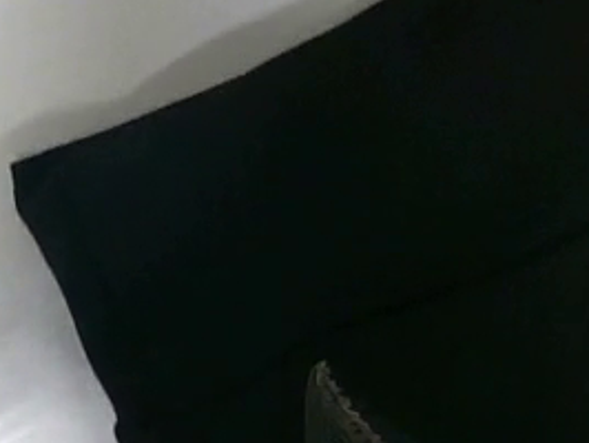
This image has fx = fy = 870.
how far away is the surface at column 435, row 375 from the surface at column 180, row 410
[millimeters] About 60 millimeters
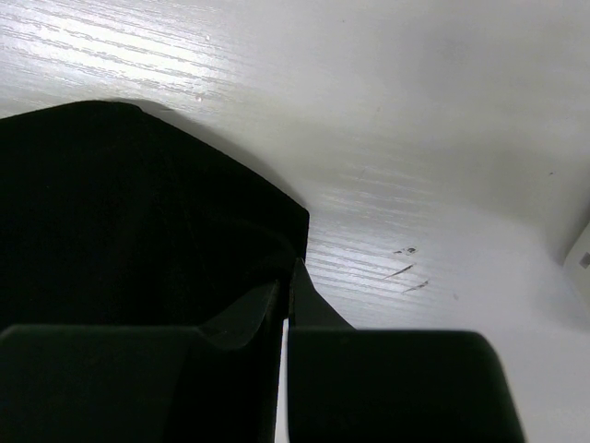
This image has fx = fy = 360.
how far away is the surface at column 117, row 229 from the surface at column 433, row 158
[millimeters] About 143 millimeters
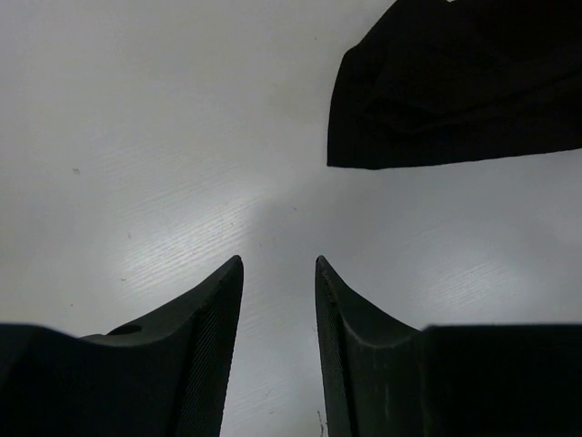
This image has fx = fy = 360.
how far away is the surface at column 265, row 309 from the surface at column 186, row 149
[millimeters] About 179 millimeters
